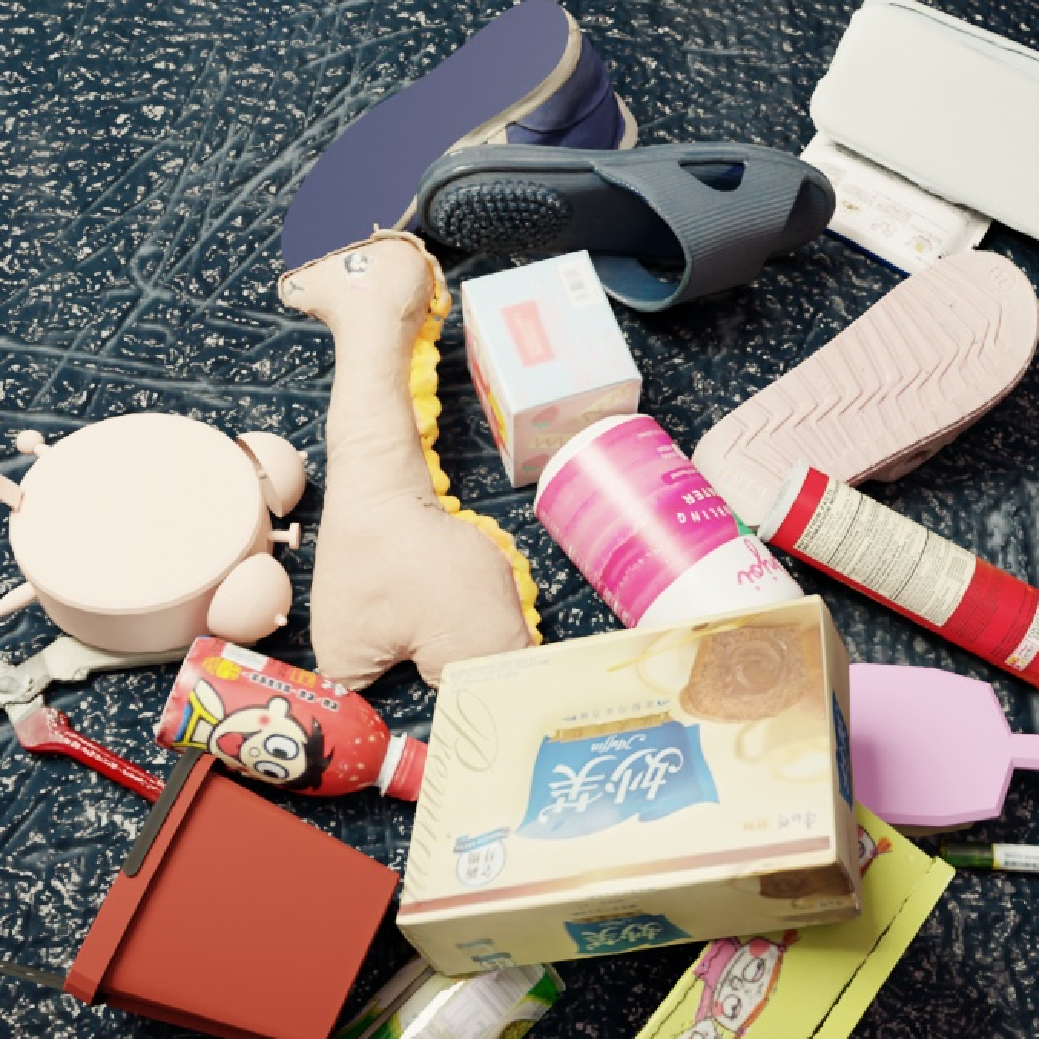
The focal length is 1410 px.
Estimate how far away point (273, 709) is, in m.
0.711
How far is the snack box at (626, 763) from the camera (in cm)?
67.5
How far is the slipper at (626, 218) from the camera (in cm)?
85.5
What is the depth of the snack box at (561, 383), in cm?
82.9
